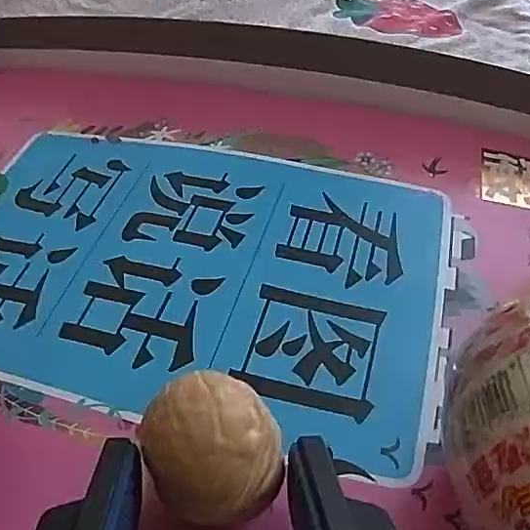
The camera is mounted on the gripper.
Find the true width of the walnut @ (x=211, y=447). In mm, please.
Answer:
Best guess: 27mm.
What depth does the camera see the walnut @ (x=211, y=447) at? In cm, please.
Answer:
11cm, roughly.
